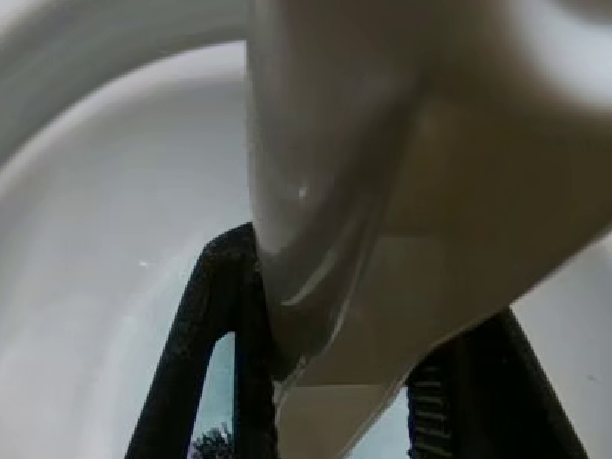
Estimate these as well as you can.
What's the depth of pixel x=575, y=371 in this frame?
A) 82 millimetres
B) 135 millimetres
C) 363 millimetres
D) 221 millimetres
C
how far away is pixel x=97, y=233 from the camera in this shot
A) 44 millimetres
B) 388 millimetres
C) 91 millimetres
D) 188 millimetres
B
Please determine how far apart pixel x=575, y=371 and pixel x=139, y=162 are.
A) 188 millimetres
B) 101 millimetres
A
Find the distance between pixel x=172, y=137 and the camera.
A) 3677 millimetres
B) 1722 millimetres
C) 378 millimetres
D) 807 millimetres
C
